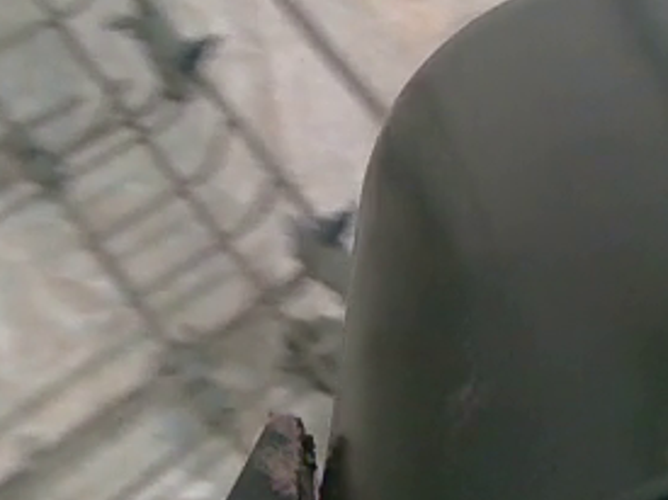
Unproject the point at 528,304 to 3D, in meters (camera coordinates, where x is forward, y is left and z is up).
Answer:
(0.074, -0.015, -0.004)

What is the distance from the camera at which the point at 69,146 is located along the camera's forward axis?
1.402ft

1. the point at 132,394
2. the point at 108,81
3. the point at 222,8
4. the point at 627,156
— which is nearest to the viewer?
the point at 627,156

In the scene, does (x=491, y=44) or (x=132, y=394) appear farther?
(x=132, y=394)

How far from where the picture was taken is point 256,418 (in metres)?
0.401

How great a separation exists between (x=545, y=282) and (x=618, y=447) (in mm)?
18

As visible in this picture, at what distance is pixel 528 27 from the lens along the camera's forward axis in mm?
111

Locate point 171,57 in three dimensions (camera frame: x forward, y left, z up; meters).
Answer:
(0.363, 0.063, 0.075)

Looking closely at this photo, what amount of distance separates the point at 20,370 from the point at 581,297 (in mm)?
348

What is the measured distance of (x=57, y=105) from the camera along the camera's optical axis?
435 millimetres

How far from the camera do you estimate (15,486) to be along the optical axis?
1.210 ft

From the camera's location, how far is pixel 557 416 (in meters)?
0.065

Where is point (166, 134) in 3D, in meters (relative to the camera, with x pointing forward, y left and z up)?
(0.446, 0.079, 0.055)

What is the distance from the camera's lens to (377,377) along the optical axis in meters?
0.085

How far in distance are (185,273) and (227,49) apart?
0.402 ft

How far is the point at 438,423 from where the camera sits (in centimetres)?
7.3

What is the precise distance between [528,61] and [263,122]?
1.198ft

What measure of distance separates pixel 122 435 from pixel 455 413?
0.333 metres

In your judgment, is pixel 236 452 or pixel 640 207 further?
pixel 236 452

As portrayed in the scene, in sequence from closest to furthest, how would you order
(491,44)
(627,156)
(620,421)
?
(620,421) → (627,156) → (491,44)

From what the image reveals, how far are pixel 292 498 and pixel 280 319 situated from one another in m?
0.333

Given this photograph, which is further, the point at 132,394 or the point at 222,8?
the point at 222,8

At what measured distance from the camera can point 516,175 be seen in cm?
8.8
